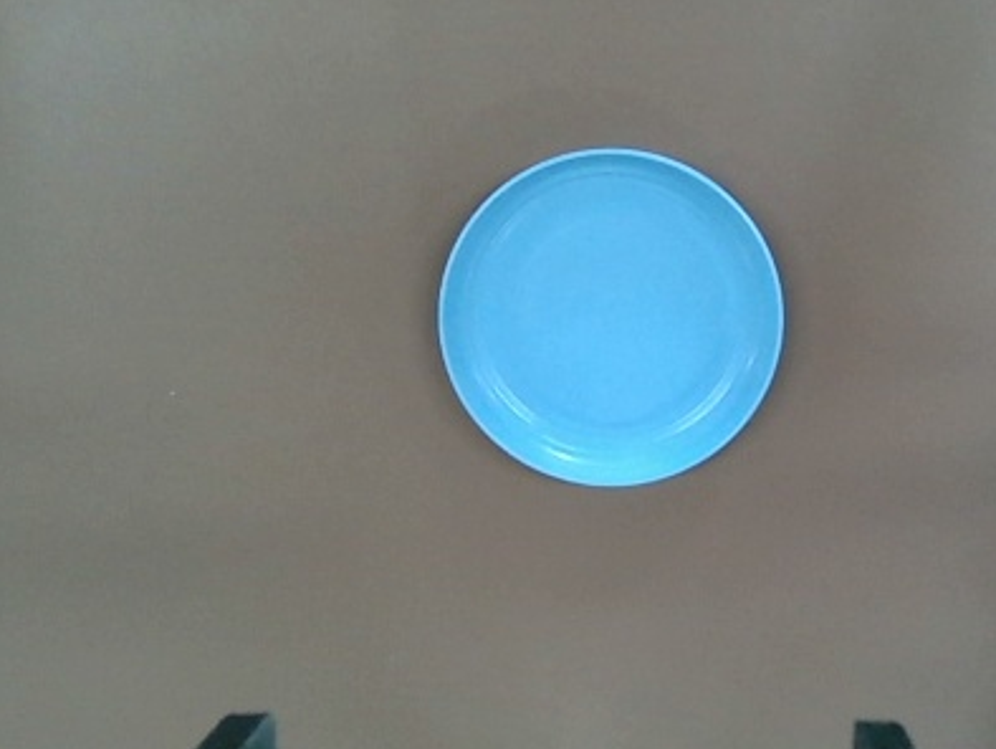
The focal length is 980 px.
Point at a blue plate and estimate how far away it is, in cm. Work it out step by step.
Position in the image: (613, 297)
Edge pixels: (441, 317), (782, 317)
Span in pixels = 782 - 441 = 341 px
Physical span ~ 20.1 cm
Distance = focal length * physical span / span in pixels = 980 * 20.1 / 341 = 57.8 cm
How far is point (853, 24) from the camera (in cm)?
54.9
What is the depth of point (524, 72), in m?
0.55
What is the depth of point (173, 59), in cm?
54.5
